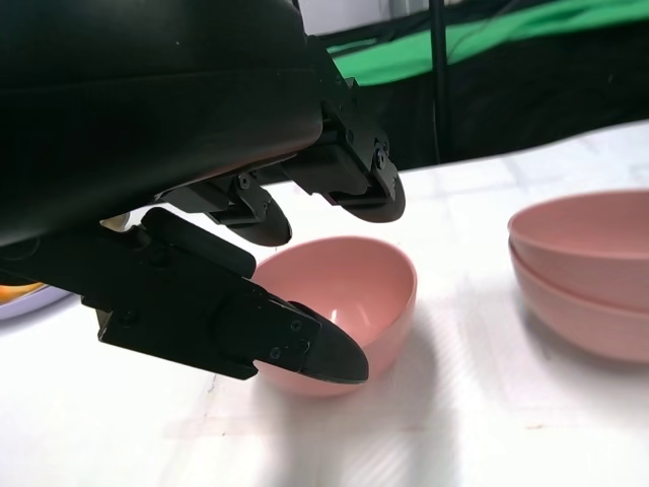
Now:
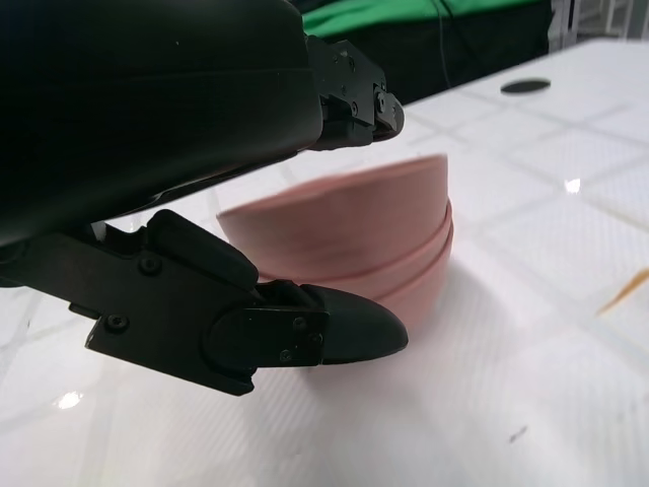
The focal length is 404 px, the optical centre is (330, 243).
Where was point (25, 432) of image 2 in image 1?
hidden
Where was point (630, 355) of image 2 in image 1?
out of view
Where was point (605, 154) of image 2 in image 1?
out of view
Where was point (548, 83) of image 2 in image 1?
out of view
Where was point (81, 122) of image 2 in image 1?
on the gripper
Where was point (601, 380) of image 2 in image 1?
out of view
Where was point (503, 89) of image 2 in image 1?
out of view
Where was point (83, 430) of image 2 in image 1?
hidden
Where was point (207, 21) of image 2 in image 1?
on the gripper
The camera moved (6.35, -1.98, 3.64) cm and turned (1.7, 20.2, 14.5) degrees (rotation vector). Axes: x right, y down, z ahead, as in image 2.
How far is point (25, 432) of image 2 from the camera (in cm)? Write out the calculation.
Match in image 1: hidden, so can't triangulate
Estimated depth: about 23.8 cm
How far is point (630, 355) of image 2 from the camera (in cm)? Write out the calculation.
Match in image 1: out of view, so can't triangulate
Estimated depth: about 18.7 cm
